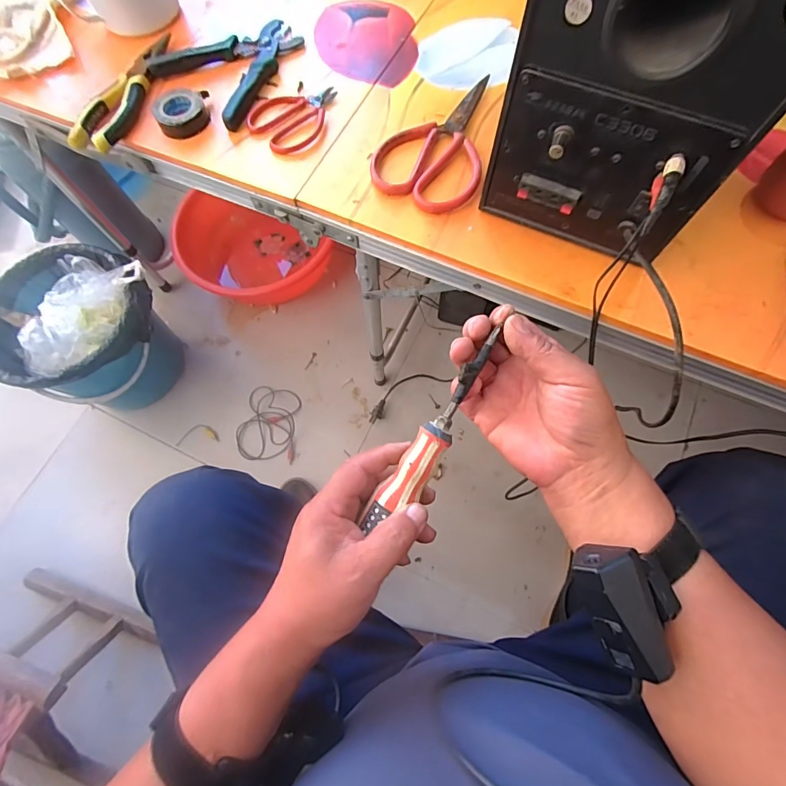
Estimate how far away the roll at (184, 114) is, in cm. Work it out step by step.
Opposite edges: (152, 114), (210, 114)
True span parallel to the image plane ~ 6.2 cm
Apparent span = 210 - 152 = 58 px
Focal length ~ 420 px
Depth = focal length * true span / apparent span = 420 * 6.2 / 58 = 44.9 cm
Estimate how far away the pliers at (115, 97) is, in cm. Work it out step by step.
Opposite edges: (167, 33), (73, 149)
True span parallel to the image plane ~ 16.6 cm
Apparent span = sqrt((167 - 73)**2 + (149 - 33)**2) = 149 px
Depth = focal length * true span / apparent span = 420 * 16.6 / 149 = 46.8 cm
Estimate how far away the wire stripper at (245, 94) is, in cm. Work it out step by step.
Opposite edges: (302, 37), (228, 131)
True span parallel to the image plane ~ 13.7 cm
Apparent span = sqrt((302 - 228)**2 + (131 - 37)**2) = 120 px
Depth = focal length * true span / apparent span = 420 * 13.7 / 120 = 48.0 cm
